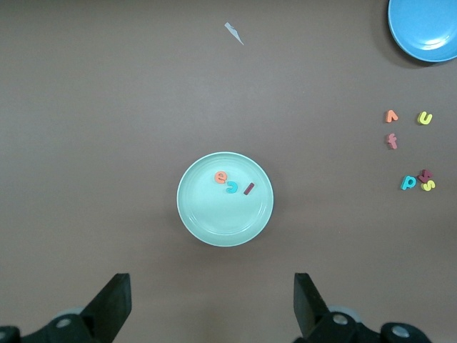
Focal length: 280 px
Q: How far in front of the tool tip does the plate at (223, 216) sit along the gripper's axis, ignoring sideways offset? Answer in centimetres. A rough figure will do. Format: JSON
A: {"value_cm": 42}
